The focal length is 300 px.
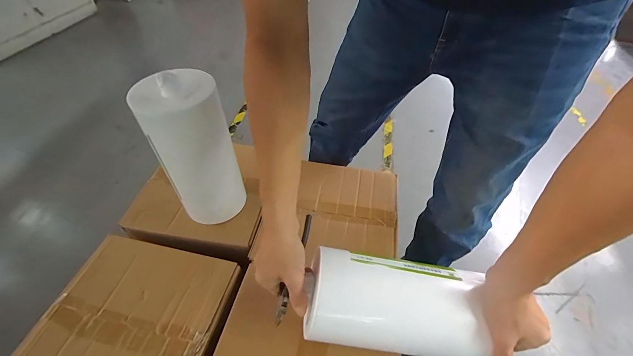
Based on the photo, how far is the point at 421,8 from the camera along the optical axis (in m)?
0.47

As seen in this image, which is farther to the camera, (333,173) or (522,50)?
(333,173)

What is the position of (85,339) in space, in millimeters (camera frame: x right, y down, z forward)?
(-351, 246, 457)

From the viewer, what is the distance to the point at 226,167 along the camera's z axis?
0.56m

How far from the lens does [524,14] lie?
0.38 m

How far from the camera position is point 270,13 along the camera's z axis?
31.8cm

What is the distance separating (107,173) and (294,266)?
0.98m

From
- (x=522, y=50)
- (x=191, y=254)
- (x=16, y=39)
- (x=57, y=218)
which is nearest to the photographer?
(x=522, y=50)

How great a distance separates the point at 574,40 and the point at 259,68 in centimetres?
38.9

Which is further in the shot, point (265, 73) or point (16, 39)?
point (16, 39)

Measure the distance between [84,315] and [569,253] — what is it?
0.67 meters

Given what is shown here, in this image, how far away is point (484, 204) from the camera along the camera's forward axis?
0.51m

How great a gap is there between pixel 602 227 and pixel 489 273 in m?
0.16

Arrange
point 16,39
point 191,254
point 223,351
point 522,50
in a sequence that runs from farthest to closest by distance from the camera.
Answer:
point 16,39
point 191,254
point 223,351
point 522,50

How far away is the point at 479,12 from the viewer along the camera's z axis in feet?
1.31

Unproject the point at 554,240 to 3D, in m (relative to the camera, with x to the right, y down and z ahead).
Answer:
(0.245, 0.064, 0.310)

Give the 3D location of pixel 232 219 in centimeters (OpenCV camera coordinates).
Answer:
(-17.5, 8.6, 62.5)

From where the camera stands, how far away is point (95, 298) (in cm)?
49.8

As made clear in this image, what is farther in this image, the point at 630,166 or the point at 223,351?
the point at 223,351

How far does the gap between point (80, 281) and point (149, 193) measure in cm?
19.2

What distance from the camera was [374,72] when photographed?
1.813 feet

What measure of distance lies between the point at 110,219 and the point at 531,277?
51.60 inches

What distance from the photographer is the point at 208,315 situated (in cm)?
48.4
